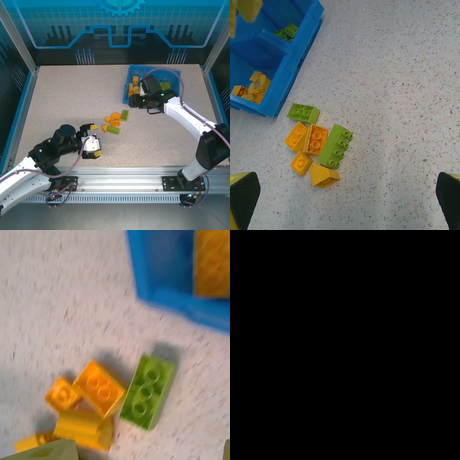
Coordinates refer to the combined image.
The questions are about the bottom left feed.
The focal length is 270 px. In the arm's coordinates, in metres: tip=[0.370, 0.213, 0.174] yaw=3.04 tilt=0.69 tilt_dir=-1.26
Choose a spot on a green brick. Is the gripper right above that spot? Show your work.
Green brick: at (147, 391)
Going straight down, the gripper lands at: (206, 416)
Error right in the image ≈ -0.050 m
Error up in the image ≈ 0.023 m
Image right, in the arm's axes = (cos(yaw), sin(yaw)) = (cos(3.04), sin(3.04)) = (-0.995, 0.101)
Image up, in the arm's axes = (-sin(yaw), cos(yaw)) = (-0.101, -0.995)
Move = error right × image right + error up × image up = -0.050 × (-0.995, 0.101) + 0.023 × (-0.101, -0.995) = (0.047, -0.028) m
New position = tip + move = (0.370, 0.213) + (0.047, -0.028) = (0.417, 0.185) m
Distance to move = √(0.047² + (-0.028)²) = 0.055 m
Lined up (within 0.02 m)? 0.055 ≥ 0.02, so no
